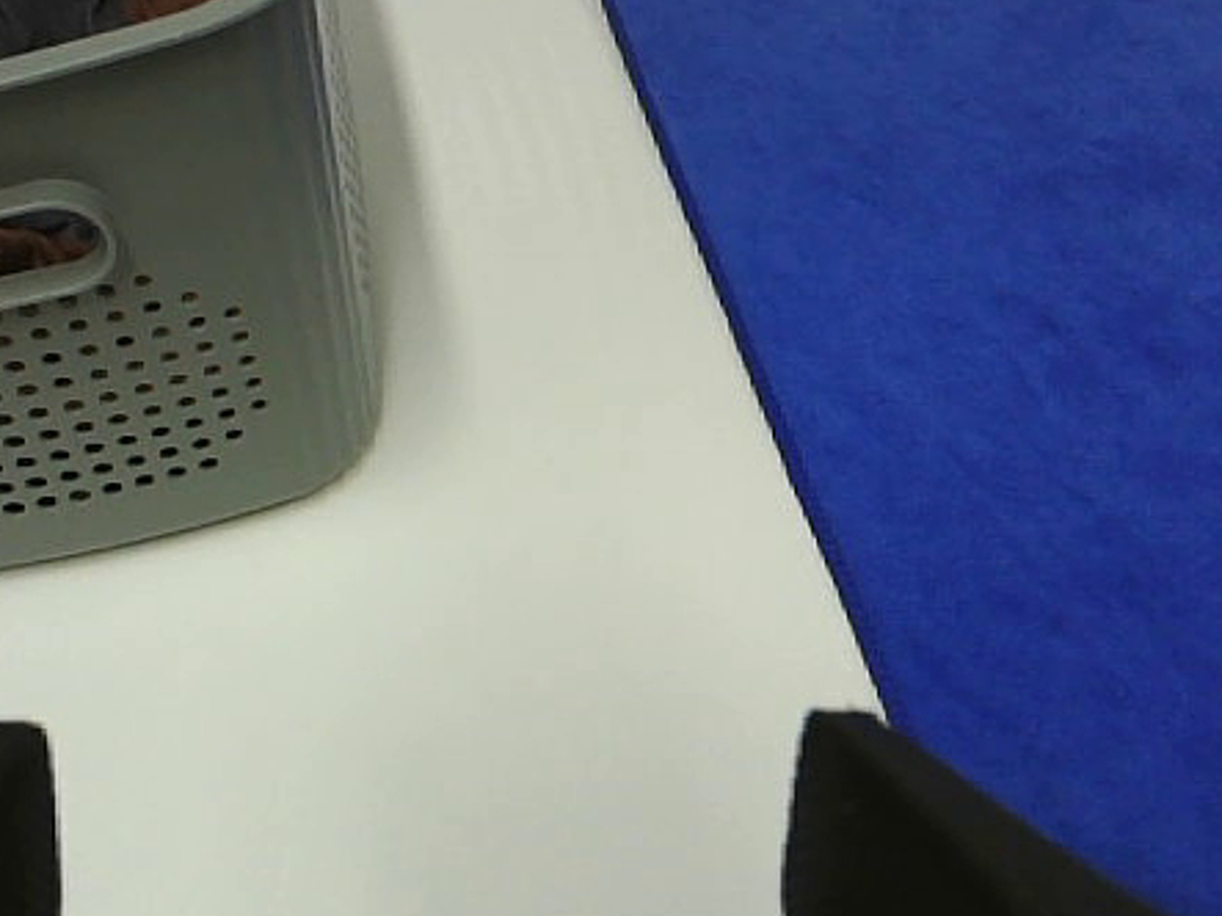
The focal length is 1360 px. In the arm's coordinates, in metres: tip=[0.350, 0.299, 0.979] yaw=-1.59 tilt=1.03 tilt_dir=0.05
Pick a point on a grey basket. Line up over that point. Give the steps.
Grey basket: at (12, 382)
Going straight down, the gripper lands: below the picture
Gap right in the picture: about -0.128 m
Gap up in the picture: about 0.201 m
Picture right, in the arm's axes = (cos(yaw), sin(yaw)) = (cos(-1.59), sin(-1.59)) = (-0.019, -1.000)
Picture up, in the arm's axes = (-sin(yaw), cos(yaw)) = (1.000, -0.019)
Move = gap right * picture right + gap up * picture up = -0.128 * (-0.019, -1.000) + 0.201 * (1.000, -0.019) = (0.203, 0.124) m
Goal = tip + move = (0.350, 0.299) + (0.203, 0.124) = (0.553, 0.423) m
Distance to move = sqrt(0.203^2 + 0.124^2) = 0.238 m
Lined up before the move (within 0.02 m)? 0.238 >= 0.02, so no
